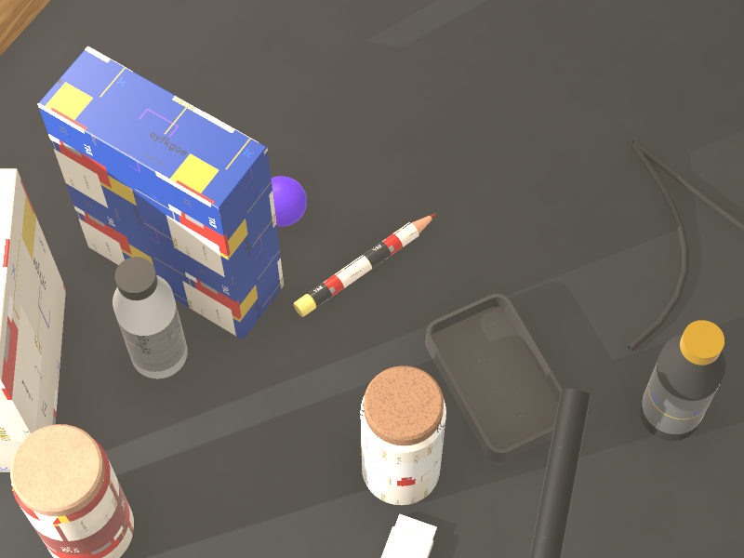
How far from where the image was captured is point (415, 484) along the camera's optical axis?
1.191 meters

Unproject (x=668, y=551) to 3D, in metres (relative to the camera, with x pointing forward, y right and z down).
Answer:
(1.222, 0.229, 0.211)

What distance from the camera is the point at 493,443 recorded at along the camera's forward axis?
1258 mm

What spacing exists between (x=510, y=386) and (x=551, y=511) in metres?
0.176

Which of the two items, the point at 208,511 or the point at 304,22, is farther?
the point at 304,22

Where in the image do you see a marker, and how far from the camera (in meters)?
(361, 266), 1.315 meters

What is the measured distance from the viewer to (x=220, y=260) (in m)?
1.179

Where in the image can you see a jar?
[71, 494]

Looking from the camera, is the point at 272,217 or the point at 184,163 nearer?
the point at 184,163

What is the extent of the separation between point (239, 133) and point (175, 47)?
13.10 inches

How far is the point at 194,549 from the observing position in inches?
48.16

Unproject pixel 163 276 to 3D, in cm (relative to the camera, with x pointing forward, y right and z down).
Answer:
(128.7, -17.0, -0.2)

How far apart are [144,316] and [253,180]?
0.470 feet

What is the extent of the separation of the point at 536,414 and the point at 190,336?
29.1 centimetres

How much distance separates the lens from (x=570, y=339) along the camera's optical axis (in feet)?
4.267

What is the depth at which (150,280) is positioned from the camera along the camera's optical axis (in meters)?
1.164

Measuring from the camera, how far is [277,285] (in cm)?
130.6

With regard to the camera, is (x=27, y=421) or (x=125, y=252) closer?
(x=27, y=421)

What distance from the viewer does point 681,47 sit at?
1427 mm
